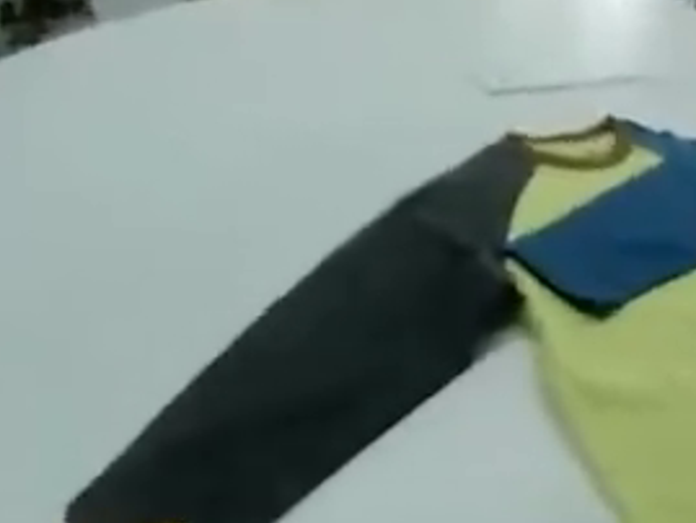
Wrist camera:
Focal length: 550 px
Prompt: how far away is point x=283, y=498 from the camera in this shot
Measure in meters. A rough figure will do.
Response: 0.26 m

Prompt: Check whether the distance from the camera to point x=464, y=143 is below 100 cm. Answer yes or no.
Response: Yes

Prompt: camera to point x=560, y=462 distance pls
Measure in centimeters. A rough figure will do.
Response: 26 cm

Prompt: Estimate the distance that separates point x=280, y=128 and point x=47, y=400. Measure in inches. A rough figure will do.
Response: 13 in

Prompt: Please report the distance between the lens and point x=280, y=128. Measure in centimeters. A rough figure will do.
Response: 53 cm

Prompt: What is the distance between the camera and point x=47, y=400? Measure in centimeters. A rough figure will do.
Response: 31 cm

